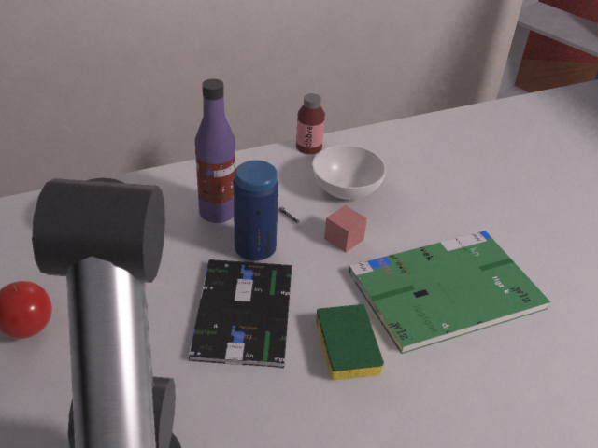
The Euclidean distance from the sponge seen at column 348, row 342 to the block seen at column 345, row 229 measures 0.200 meters.
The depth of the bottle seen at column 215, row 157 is 0.996 meters.
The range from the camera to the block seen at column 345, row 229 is 1.016 meters.
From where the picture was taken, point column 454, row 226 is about 1.101 meters away.
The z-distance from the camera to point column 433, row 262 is 1.013 meters.
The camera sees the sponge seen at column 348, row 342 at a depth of 0.878 meters.
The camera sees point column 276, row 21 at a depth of 1.456 meters.
